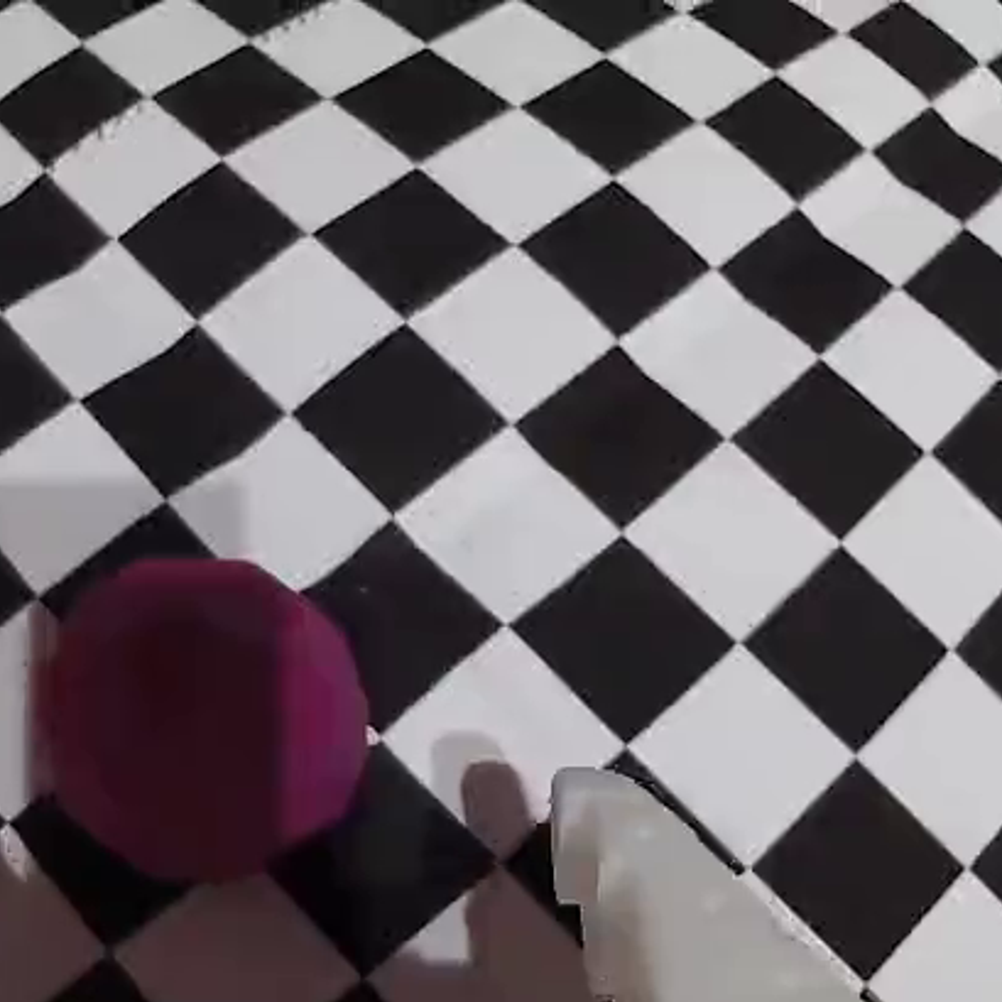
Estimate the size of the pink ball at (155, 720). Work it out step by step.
Actual size ≈ 3.3 cm
Opposite edges: (40, 720), (366, 720)
Size in pixels = 366 − 40 = 326 px
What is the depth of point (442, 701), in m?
0.16
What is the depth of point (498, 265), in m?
0.18
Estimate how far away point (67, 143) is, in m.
0.19
